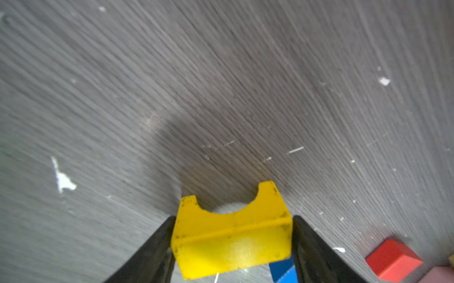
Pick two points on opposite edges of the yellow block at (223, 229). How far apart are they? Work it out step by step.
Real size ≈ 5.6 cm
Endpoints: (171, 241), (291, 216)
Apparent size = sqrt((291 - 171)^2 + (241 - 216)^2) = 123 px
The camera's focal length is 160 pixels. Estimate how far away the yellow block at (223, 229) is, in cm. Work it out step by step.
Distance from the camera = focal length * real size / apparent size = 160 * 5.6 / 123 = 7.3 cm
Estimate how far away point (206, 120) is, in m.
0.08
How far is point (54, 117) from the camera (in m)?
0.07
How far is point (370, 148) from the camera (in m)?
0.10
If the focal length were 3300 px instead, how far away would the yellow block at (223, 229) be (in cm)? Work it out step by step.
Distance from the camera = focal length * real size / apparent size = 3300 * 5.6 / 123 = 150.2 cm
